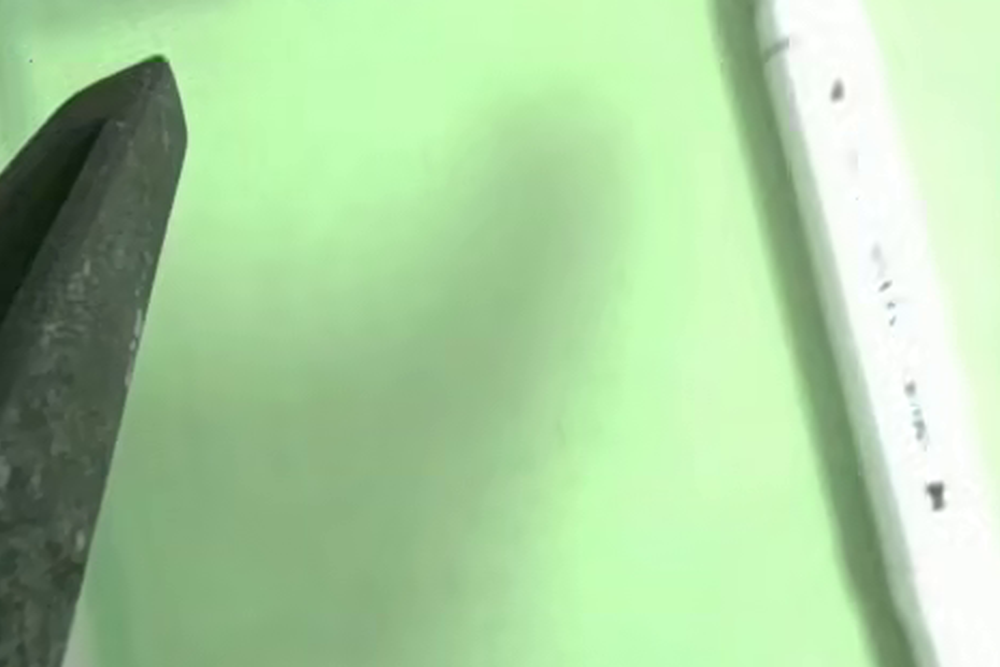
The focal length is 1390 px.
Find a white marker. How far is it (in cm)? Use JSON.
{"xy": [884, 306], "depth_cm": 20.9}
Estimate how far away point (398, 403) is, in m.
0.211
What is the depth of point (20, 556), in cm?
8.2
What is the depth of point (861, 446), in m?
0.212
